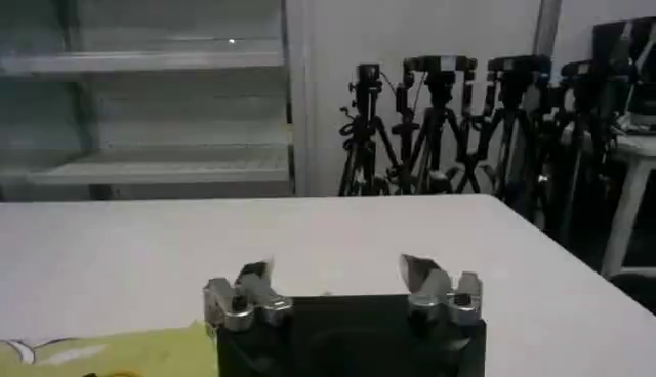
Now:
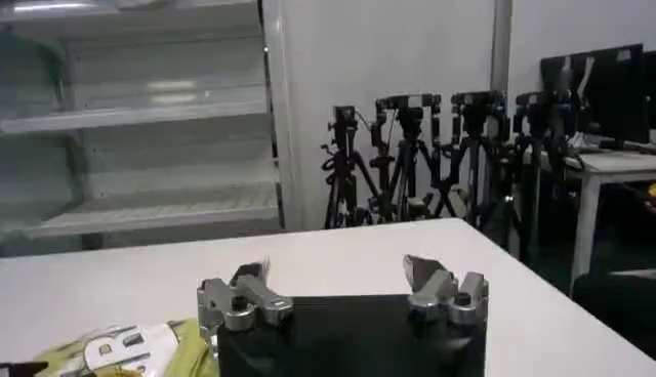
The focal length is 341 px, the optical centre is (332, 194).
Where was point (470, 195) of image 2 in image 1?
[499, 172]
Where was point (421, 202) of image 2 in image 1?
[444, 176]
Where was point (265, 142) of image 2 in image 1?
[280, 101]
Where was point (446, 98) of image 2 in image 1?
[482, 64]
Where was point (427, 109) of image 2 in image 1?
[460, 73]
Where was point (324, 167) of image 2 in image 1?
[342, 131]
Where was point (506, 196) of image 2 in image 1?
[540, 176]
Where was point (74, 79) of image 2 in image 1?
[82, 17]
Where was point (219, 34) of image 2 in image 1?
out of view
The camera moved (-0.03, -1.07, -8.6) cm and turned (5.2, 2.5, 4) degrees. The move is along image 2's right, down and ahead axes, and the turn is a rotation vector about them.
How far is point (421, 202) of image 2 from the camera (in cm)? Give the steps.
Match in image 1: (444, 176)
Lens distortion: small
Corrected for the turn = (444, 176) rotated by (-5.2, -2.5, -4) degrees = (427, 200)
Shift in x = 427 - 421 = 6 px, too small to triangulate
Depth: about 142.1 cm
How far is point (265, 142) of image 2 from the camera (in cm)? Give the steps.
Match in image 1: (280, 101)
Lens distortion: small
Corrected for the turn = (280, 101) rotated by (-5.2, -2.5, -4) degrees = (261, 137)
Shift in y = 137 - 142 = -5 px, too small to triangulate
Depth: about 153.2 cm
